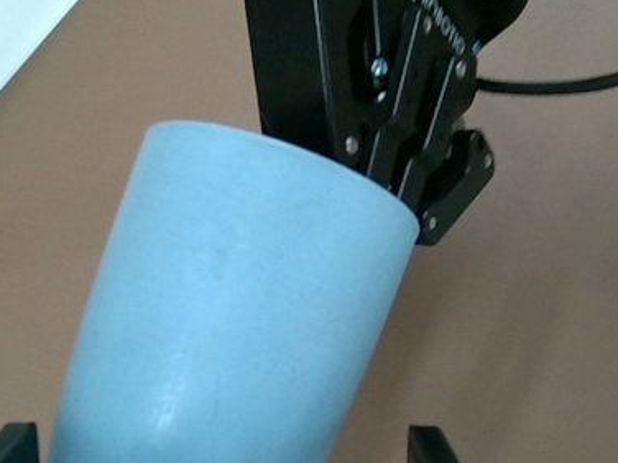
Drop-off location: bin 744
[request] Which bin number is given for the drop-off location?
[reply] Bin 744
[request] Does the cup seen at 227,365 or point 539,320 sit farther from the camera?
[reply] Point 539,320
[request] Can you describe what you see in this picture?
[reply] A black robotic gripper is at the rim of a large, tilted light blue cup, against a plain brown surface.
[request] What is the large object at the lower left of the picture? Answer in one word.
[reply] Cup
[request] Between point 539,320 and the cup seen at 227,365, what's the distance (inches)?
[reply] ~17.0 in
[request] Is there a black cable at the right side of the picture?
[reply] Yes, a black cable runs off the right side.
